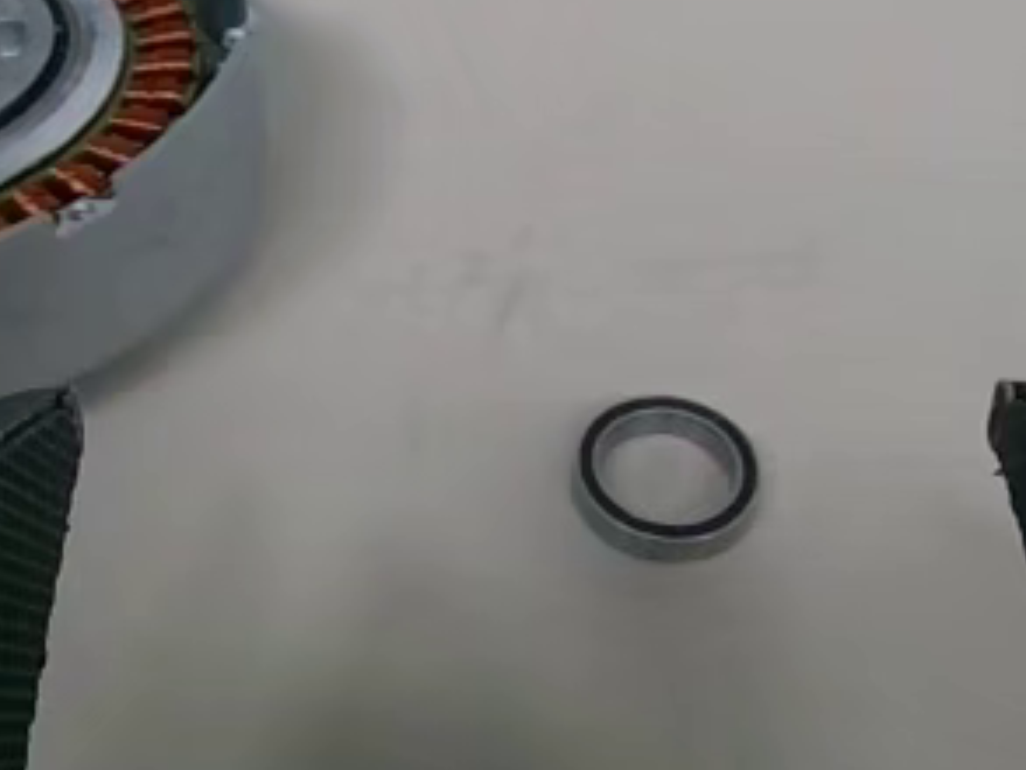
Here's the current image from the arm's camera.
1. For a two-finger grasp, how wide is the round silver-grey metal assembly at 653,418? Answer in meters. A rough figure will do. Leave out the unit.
0.02
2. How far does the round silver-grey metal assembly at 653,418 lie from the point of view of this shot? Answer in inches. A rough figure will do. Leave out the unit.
6
